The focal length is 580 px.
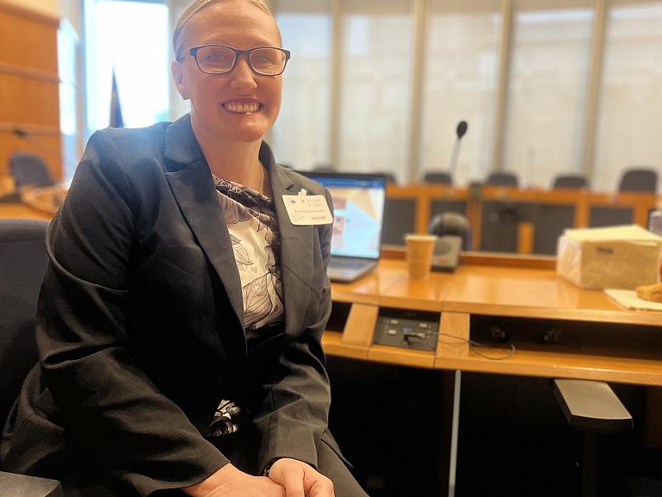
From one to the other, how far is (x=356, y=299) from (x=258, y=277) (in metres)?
0.45

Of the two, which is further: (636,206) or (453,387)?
(636,206)

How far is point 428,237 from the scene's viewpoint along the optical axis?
182cm

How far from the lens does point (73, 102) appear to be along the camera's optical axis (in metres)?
8.25

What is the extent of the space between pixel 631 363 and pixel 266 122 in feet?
3.16

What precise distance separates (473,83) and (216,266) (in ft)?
24.4

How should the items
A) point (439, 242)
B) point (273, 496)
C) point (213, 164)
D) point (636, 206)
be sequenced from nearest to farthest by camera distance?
point (273, 496) → point (213, 164) → point (439, 242) → point (636, 206)

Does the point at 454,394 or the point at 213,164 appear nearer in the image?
the point at 213,164

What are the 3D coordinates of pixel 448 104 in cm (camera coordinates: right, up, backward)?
(159, 195, -789)

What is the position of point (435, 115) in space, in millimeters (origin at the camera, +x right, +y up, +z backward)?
(1425, 1812, -7950)

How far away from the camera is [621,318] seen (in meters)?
1.34

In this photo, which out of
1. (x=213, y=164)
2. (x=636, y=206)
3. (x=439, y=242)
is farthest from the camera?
(x=636, y=206)

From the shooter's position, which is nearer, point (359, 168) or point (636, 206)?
point (636, 206)

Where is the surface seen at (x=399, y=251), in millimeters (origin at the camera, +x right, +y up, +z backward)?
(254, -9, -2169)

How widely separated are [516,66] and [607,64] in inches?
42.6

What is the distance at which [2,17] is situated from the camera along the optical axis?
6755 millimetres

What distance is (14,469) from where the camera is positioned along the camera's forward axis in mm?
948

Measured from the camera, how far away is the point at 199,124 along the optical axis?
1126mm

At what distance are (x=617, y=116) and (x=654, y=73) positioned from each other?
0.63m

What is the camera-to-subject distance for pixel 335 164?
8238 mm

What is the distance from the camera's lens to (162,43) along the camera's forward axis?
813 centimetres

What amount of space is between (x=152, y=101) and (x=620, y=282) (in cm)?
767

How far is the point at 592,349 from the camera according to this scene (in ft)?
4.61
